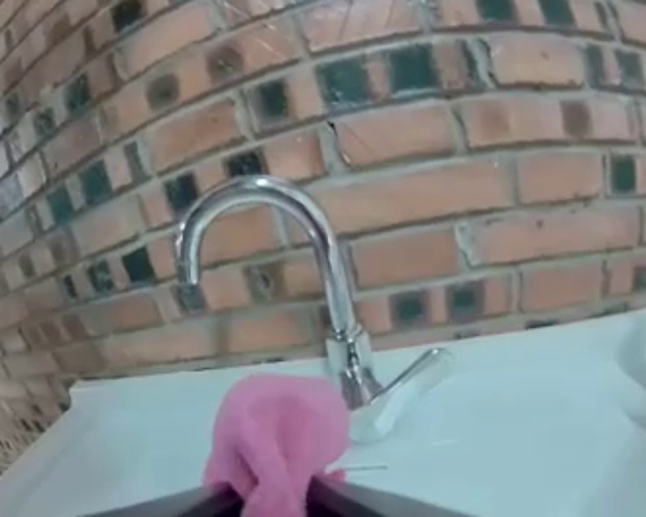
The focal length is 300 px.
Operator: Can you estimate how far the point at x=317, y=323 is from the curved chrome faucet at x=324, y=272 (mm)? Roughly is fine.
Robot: I get 113 millimeters.
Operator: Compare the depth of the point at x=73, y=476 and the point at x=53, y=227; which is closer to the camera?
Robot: Pretty sure it's the point at x=73, y=476.
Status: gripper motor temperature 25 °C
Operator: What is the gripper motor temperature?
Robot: The gripper motor temperature is 25 °C.
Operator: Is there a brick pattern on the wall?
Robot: Yes, the wall has a brick pattern.
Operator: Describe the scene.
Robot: A gripper holds a soft pink cloth over a white sink surface. Behind it stands a shiny metal tap with a lever handle. The wall at the back is patterned with reddish-orange bricks and some dark green ones.
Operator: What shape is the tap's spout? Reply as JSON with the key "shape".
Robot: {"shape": "hook"}
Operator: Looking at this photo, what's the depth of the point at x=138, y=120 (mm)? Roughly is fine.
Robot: The point at x=138, y=120 sits about 302 millimeters away.
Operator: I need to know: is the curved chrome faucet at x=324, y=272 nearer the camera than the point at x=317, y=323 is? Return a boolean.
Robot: True
